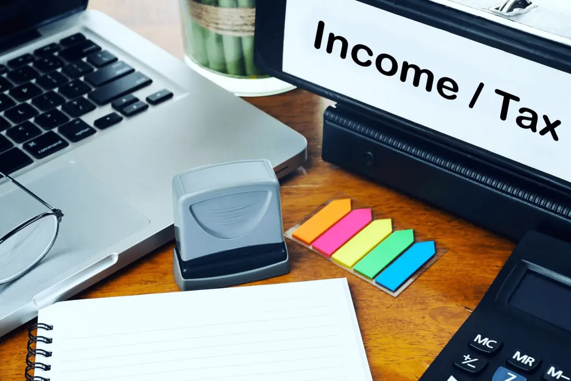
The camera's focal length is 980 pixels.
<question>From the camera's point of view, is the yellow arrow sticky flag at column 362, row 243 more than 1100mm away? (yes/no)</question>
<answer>No.</answer>
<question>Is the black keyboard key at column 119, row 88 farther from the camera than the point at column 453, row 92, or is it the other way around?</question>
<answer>The black keyboard key at column 119, row 88.</answer>
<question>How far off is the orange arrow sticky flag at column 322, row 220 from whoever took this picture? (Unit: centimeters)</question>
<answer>Roughly 53cm.</answer>
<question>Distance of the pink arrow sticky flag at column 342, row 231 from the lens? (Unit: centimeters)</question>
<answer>Roughly 52cm.</answer>
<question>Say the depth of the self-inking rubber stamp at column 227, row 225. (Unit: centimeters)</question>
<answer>Roughly 48cm.</answer>
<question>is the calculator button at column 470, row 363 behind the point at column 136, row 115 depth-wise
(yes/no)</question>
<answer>No.</answer>
